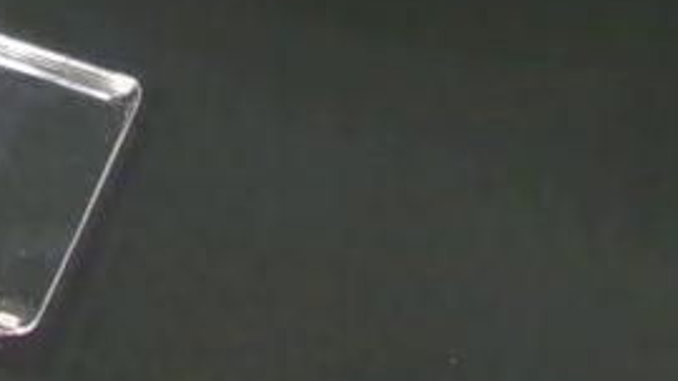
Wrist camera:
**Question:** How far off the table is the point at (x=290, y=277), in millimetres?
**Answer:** 0 millimetres

